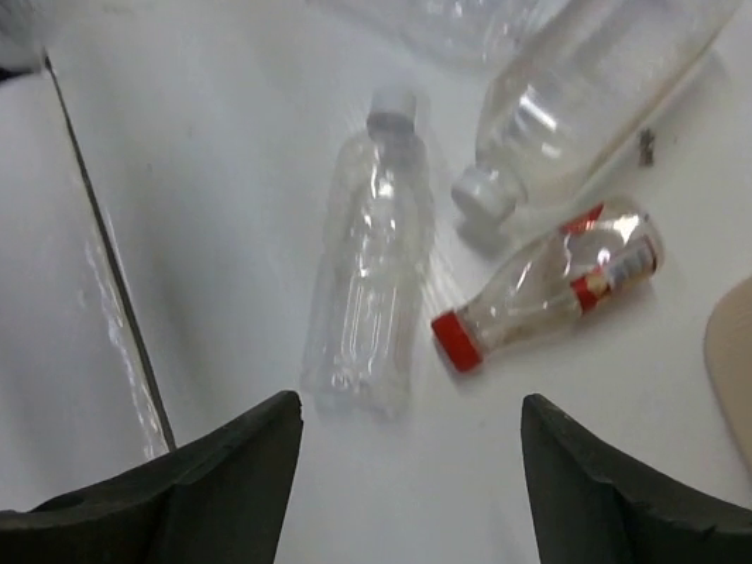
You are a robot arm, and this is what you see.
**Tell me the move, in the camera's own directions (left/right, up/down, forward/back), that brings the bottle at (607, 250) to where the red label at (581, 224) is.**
Left: 1.3 centimeters, then up: 1.7 centimeters, then forward: 0.9 centimeters.

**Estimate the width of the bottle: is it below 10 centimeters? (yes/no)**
Yes.

